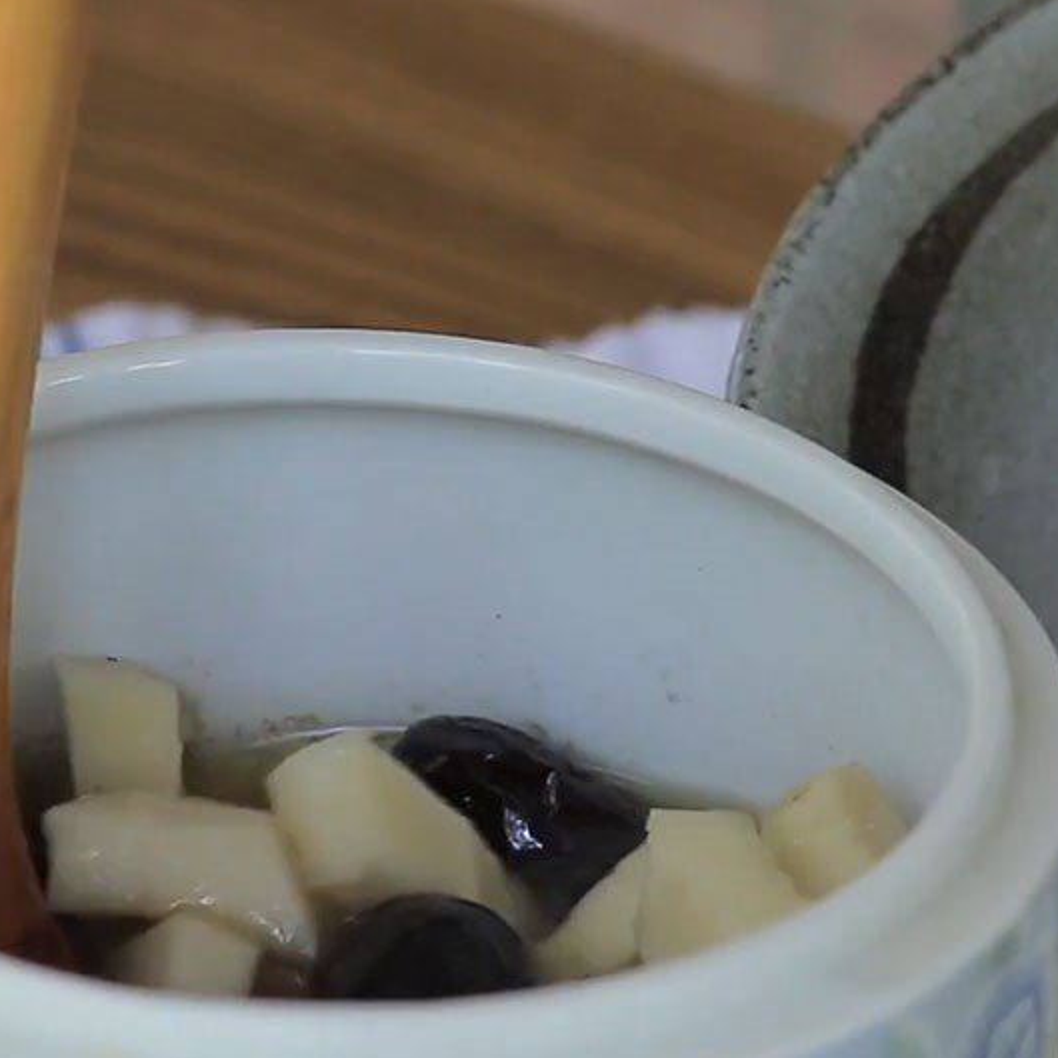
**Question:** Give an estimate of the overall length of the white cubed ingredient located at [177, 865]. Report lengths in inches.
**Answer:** 1.2 inches

